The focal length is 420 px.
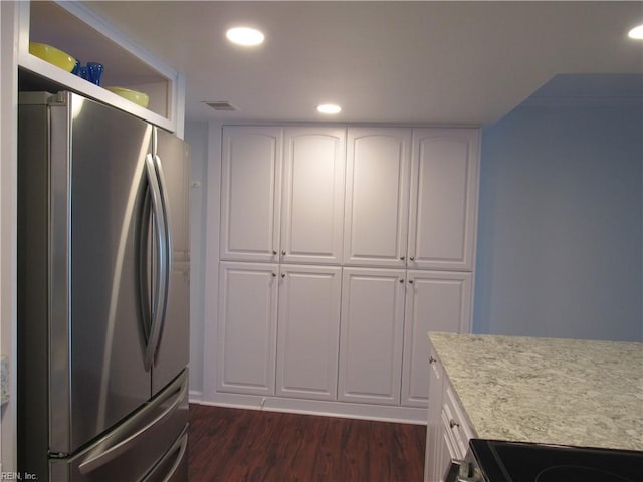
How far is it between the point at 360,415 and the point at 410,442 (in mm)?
435

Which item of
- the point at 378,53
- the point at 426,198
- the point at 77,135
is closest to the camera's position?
the point at 77,135

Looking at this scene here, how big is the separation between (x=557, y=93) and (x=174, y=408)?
3.14 m

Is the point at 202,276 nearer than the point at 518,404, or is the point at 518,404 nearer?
the point at 518,404

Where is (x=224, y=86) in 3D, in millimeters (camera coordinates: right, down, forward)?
(-500, -795, 2172)

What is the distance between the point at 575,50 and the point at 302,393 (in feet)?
8.64

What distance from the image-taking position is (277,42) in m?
1.57

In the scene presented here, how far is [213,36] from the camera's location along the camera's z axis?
1.54m

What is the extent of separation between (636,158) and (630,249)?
67 cm

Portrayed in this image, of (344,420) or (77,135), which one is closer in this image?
(77,135)

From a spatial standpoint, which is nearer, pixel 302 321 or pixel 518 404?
pixel 518 404

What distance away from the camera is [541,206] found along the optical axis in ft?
10.4

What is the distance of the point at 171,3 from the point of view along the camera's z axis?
4.33 feet

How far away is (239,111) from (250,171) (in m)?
0.46

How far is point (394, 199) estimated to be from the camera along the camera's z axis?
2982 mm

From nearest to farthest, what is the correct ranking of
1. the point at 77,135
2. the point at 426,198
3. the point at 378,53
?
the point at 77,135, the point at 378,53, the point at 426,198

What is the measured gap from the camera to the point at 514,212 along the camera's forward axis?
3.18 metres

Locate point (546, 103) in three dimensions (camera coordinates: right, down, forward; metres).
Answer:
(1.65, -1.01, 3.10)

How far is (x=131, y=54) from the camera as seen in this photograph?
5.32ft

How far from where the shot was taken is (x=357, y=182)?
9.84 feet

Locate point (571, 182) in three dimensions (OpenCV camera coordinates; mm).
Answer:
(1858, -437, 3135)

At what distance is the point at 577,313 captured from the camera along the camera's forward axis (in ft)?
10.5

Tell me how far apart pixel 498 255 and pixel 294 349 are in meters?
1.69
